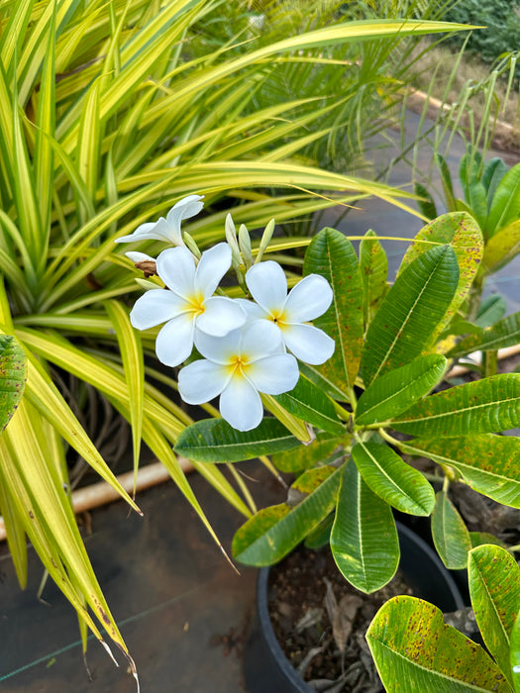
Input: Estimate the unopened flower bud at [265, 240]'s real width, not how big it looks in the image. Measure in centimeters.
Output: 0.6 centimeters
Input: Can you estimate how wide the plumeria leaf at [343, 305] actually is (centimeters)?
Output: 4.4 centimeters
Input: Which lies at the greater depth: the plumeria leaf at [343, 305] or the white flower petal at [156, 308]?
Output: the plumeria leaf
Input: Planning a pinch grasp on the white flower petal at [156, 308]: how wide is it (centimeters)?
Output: 2.0 centimeters
